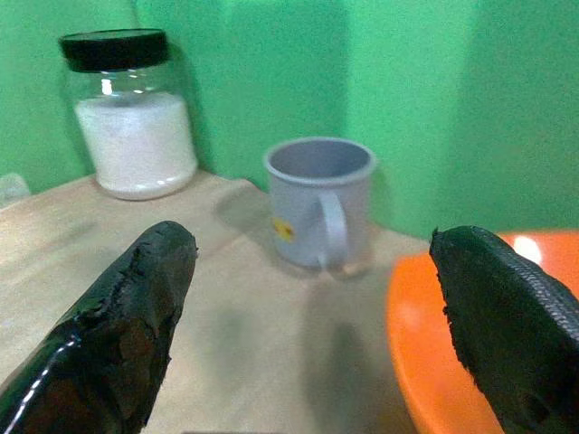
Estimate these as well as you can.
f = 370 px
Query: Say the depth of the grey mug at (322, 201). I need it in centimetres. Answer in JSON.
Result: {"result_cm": 24.5}
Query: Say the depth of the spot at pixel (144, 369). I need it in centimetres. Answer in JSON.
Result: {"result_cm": 6.7}
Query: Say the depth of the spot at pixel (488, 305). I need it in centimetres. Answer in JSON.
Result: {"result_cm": 7.3}
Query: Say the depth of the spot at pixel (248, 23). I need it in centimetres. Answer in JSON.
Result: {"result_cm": 32.6}
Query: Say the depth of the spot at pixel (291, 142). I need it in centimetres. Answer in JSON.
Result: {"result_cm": 30.6}
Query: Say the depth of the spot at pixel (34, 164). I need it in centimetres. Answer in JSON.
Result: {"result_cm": 39.8}
